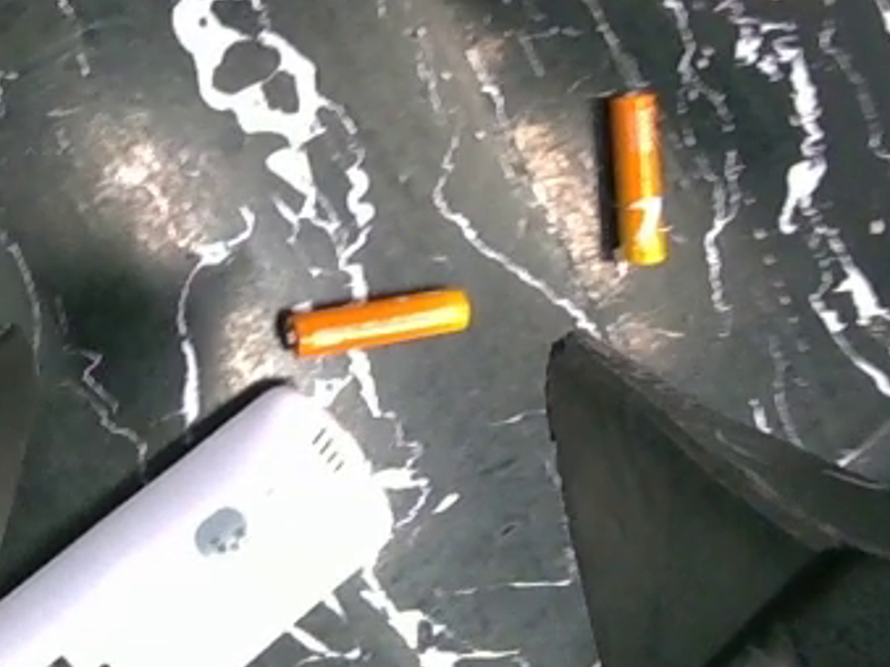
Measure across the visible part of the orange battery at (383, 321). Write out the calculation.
Real size ≈ 4.5 cm
Endpoints: (285, 337), (469, 309)
Apparent size = √((469 - 285)² + (337 - 309)²) = 186 px
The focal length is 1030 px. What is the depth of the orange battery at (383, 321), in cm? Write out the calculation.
Distance from the camera = focal length · real size / apparent size = 1030 · 4.5 / 186 = 24.9 cm
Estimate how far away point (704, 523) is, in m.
0.091
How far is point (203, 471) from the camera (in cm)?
22.1
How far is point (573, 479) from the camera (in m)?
0.135
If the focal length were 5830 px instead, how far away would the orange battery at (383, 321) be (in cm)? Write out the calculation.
Distance from the camera = focal length · real size / apparent size = 5830 · 4.5 / 186 = 141.0 cm
